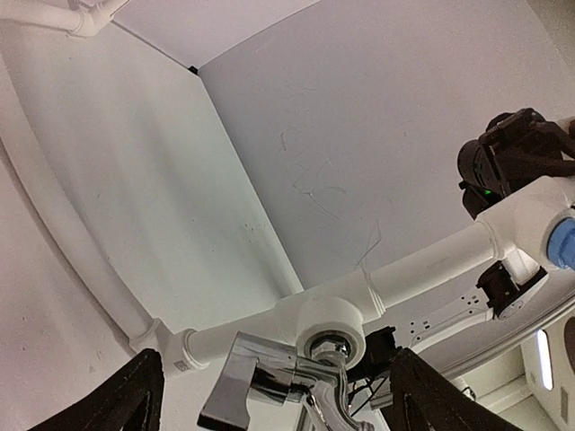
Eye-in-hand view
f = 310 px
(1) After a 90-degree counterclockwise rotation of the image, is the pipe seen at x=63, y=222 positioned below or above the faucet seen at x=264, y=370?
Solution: Below.
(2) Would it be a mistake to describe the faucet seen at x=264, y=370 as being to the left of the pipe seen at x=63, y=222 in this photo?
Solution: Yes.
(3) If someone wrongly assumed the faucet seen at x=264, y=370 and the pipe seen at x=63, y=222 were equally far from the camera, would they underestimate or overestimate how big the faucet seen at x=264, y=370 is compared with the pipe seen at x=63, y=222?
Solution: Overestimate.
